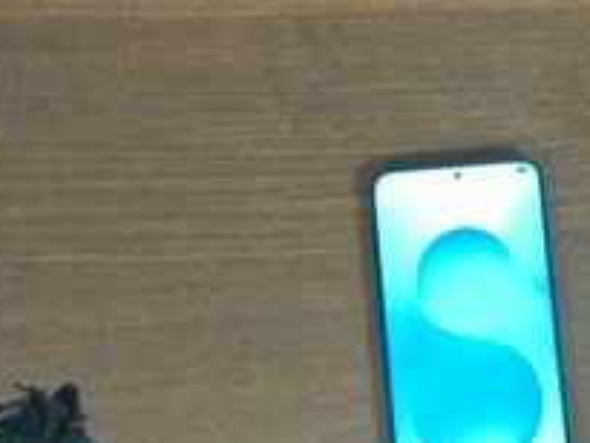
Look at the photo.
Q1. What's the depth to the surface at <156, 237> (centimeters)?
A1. 41.6 cm.

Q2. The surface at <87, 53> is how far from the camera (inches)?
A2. 16.6 in.

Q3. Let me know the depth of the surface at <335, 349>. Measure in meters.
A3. 0.411 m.

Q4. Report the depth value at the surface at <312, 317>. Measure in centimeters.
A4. 41.2 cm.

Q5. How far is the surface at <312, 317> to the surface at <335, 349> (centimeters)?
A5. 1.7 cm.

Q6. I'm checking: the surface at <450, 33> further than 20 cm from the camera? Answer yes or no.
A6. Yes.

